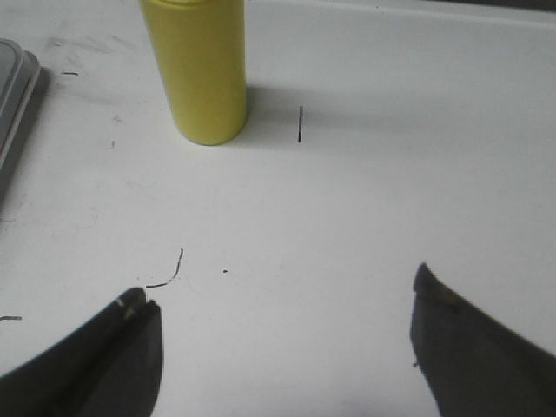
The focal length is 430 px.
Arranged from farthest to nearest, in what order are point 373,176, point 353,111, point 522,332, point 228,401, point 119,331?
point 353,111 > point 373,176 > point 522,332 > point 228,401 > point 119,331

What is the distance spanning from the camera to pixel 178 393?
10.93 inches

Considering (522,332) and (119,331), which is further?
(522,332)

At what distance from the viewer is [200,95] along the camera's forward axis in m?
0.29

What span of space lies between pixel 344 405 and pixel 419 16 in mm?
371

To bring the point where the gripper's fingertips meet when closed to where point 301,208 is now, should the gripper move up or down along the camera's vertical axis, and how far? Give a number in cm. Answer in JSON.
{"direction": "up", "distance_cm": 2.4}

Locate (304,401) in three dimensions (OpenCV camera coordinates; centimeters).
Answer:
(1.9, 13.2, 27.9)

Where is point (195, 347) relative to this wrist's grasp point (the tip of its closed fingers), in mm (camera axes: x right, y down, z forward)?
(-57, 69, 174)

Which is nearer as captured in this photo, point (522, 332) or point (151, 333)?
point (151, 333)

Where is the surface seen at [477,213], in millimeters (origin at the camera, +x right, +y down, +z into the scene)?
(162, 12, 345)

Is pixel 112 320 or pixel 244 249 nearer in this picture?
pixel 112 320

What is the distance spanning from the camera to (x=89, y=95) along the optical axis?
374mm

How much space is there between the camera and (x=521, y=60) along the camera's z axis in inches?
16.52

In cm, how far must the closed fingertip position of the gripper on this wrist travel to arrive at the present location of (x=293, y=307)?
19.4

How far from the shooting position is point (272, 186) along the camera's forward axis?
0.35 meters

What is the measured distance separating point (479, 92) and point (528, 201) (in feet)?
0.37

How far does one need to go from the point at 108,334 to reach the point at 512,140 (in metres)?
0.39

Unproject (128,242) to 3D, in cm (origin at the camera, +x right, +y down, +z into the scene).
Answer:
(-11.0, 3.3, 31.9)

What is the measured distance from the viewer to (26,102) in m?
0.35

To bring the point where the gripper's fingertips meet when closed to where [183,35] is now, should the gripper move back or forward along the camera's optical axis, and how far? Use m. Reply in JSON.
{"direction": "forward", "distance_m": 0.128}

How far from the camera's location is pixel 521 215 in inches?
13.61

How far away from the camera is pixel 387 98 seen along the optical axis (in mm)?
392

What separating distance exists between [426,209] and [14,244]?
12.36 inches

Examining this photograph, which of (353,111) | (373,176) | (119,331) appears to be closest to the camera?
(119,331)

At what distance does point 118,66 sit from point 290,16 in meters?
0.17

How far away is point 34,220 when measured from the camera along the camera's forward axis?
32.3 cm

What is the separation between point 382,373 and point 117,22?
1.257 ft
